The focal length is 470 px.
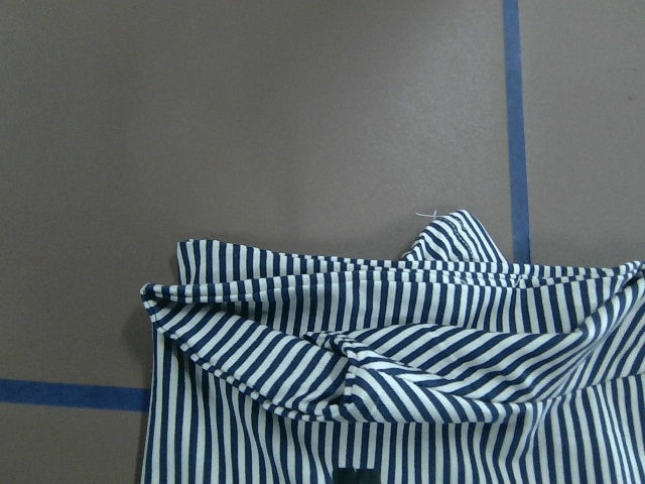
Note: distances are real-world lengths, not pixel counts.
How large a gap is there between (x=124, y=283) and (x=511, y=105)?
22.8cm

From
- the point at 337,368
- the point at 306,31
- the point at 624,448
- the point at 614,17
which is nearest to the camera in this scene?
the point at 337,368

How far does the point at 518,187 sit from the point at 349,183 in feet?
0.31

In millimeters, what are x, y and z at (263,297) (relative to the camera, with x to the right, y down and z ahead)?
(-26, 24, 209)

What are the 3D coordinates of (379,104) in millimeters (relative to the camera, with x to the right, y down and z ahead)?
(31, -77, 258)

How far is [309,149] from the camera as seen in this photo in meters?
0.25

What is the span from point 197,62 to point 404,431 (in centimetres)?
21.4

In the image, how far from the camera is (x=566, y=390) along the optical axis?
0.715 ft

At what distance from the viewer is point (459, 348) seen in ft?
0.68

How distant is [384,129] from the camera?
0.26 meters

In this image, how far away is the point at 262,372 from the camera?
0.657ft

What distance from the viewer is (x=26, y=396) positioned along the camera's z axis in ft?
0.68

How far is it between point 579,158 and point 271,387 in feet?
0.69

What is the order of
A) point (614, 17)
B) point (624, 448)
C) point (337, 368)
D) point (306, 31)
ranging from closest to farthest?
1. point (337, 368)
2. point (624, 448)
3. point (306, 31)
4. point (614, 17)

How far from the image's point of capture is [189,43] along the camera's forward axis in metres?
0.26

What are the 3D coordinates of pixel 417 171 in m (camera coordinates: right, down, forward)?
(0.051, -0.039, 0.251)

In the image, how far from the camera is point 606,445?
21.5cm

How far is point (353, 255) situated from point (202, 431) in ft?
0.35

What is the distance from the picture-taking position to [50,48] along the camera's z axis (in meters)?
0.25

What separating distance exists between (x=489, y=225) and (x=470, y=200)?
1.7 centimetres

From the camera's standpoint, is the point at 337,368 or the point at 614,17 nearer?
the point at 337,368

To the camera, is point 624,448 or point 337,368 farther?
point 624,448

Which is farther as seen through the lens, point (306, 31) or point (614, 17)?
point (614, 17)
